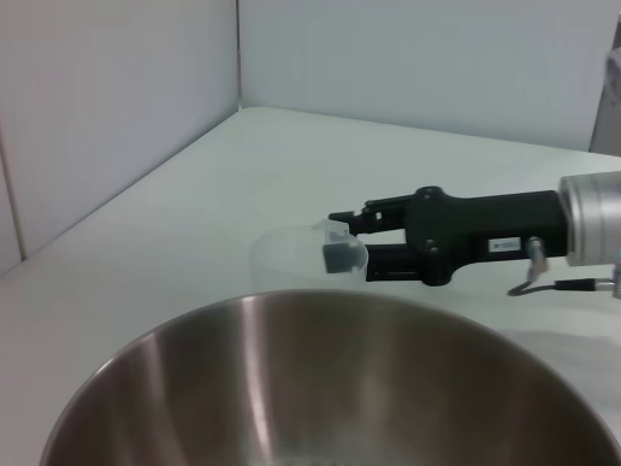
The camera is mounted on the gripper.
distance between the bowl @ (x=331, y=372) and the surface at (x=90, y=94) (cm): 34.2
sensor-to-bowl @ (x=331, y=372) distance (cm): 39.0
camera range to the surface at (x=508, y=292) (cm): 53.6
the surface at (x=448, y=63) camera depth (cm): 78.0
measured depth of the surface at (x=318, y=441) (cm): 39.0
